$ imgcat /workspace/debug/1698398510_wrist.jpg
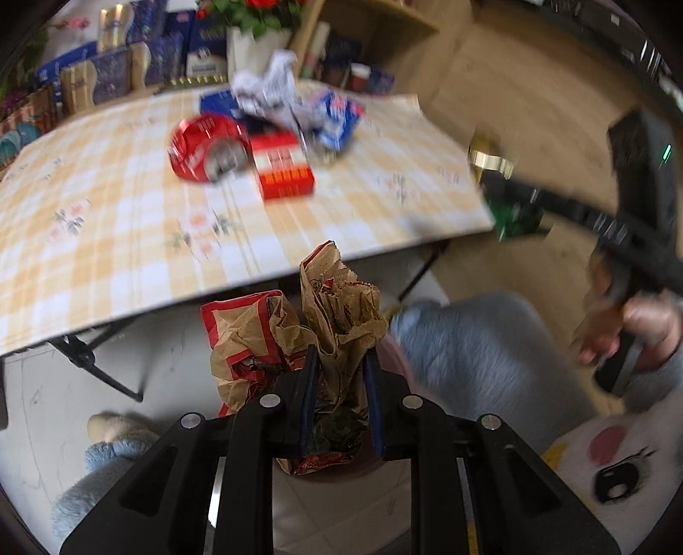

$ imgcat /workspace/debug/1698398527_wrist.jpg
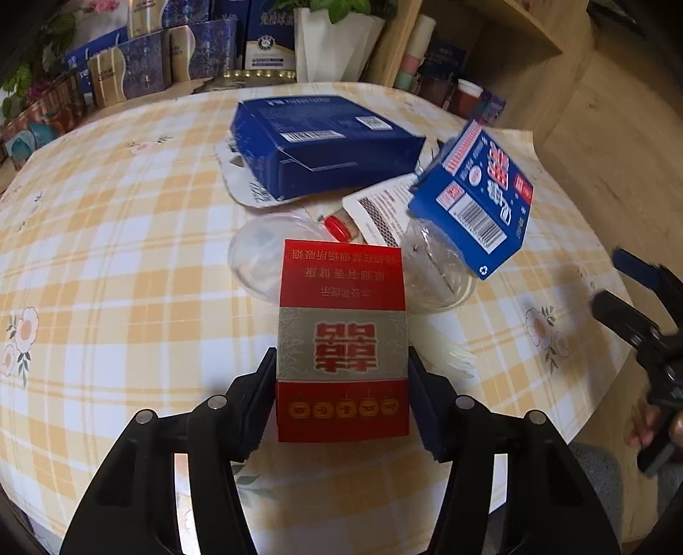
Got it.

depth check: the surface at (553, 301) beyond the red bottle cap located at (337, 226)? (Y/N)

Y

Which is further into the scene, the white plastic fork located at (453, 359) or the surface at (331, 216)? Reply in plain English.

Probably the surface at (331, 216).

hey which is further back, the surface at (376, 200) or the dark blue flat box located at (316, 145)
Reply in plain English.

Probably the surface at (376, 200).

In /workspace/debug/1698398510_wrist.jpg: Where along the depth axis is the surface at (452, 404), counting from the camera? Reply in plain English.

Roughly 319 mm.

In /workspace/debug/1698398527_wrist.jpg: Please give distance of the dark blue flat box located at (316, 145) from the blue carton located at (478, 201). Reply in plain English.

Looks like 105 mm.

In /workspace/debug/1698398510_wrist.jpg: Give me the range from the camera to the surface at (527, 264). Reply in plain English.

It's roughly 667 mm from the lens.

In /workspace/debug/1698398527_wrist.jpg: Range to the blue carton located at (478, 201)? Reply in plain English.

It's about 141 mm away.

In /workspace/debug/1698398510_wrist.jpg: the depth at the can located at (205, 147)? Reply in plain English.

Approximately 217 mm.

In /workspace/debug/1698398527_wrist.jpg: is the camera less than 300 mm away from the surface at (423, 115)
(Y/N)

N

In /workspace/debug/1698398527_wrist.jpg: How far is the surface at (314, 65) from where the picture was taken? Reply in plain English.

Somewhere near 362 mm.

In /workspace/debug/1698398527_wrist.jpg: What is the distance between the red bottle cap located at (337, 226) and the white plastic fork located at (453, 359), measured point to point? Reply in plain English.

It comes to 114 mm.

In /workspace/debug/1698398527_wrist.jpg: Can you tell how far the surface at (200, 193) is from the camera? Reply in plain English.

Maybe 180 mm.

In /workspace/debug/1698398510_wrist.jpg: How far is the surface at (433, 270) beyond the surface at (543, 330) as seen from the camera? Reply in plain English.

Around 750 mm, I think.

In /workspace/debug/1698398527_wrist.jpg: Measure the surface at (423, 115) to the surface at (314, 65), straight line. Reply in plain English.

Just about 226 mm.

